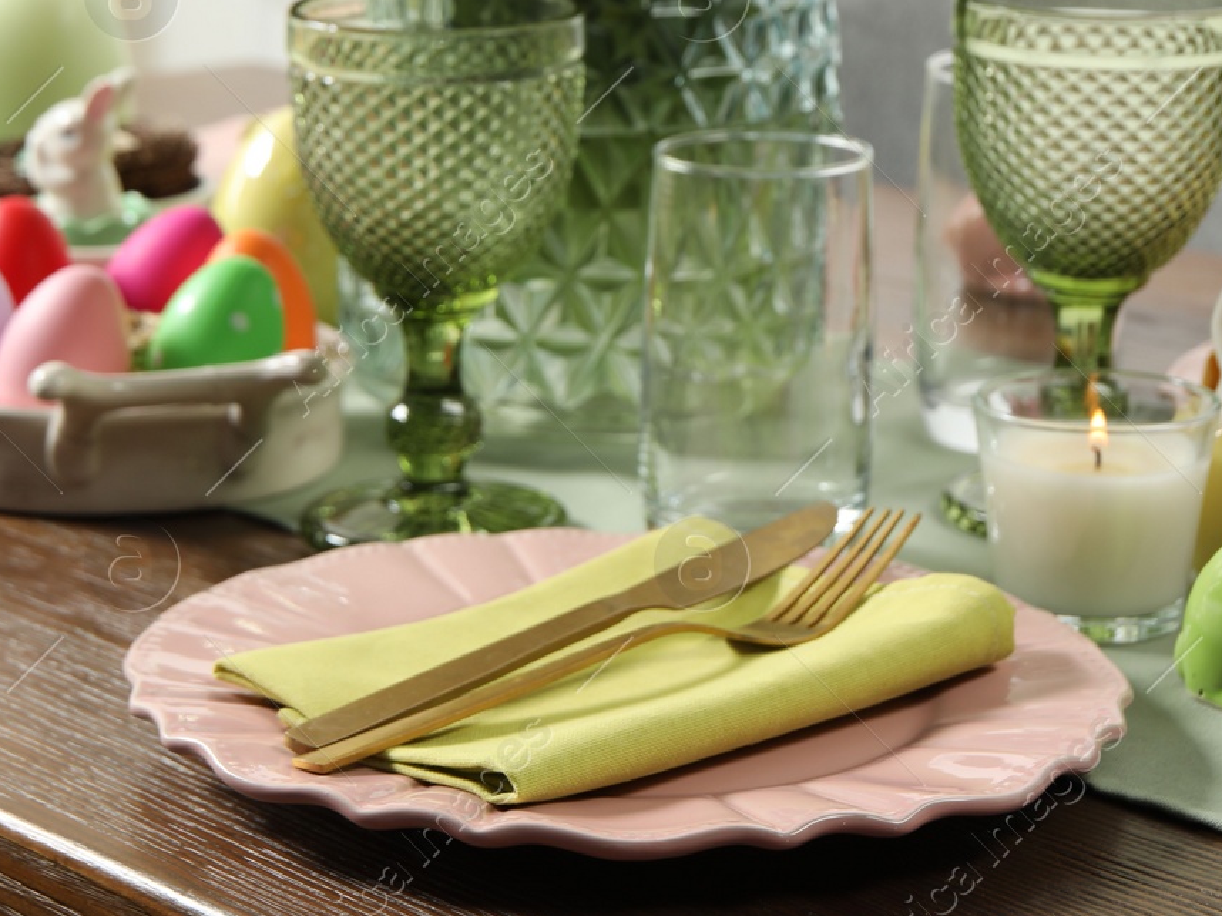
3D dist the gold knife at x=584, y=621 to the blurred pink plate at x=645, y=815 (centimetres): 7.8
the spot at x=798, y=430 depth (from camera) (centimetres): 103.3
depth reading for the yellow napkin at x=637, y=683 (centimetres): 90.9
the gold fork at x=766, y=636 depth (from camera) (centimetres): 92.5
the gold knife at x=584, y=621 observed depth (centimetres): 90.6
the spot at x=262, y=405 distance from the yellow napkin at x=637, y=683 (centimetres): 21.4
